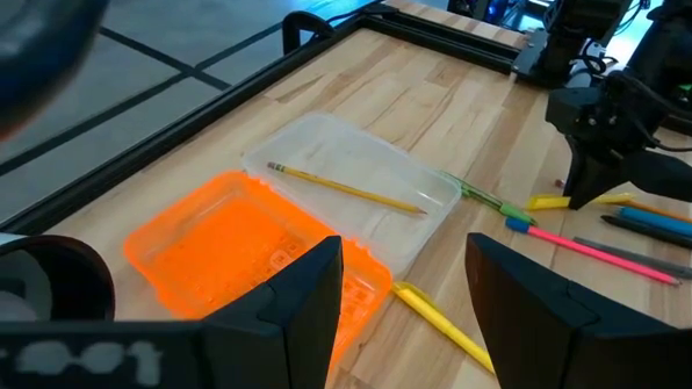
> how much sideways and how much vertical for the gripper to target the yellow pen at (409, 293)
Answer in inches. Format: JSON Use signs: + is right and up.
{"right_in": 0.8, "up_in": -6.0}
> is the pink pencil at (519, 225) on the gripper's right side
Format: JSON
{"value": true}
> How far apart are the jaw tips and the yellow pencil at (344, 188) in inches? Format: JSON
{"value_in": 12.7}
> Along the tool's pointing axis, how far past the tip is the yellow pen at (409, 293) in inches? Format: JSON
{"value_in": 7.6}
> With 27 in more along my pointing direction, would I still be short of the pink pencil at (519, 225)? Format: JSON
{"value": false}
